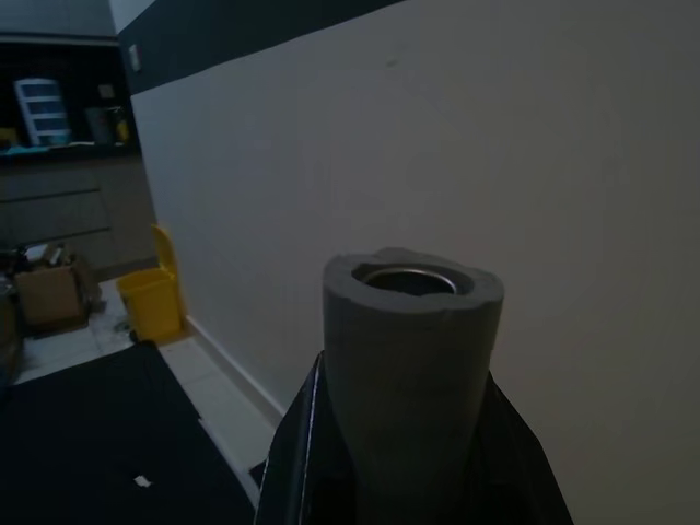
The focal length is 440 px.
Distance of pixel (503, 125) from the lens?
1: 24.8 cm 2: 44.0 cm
2
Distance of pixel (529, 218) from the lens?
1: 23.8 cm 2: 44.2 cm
2
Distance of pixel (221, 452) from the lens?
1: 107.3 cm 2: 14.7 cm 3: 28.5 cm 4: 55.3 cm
1
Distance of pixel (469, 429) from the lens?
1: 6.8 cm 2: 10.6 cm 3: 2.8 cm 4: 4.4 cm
1
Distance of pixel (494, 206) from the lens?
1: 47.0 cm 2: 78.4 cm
1
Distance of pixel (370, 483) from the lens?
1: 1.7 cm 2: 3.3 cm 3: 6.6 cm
3
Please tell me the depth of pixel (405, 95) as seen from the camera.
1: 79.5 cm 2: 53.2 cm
2
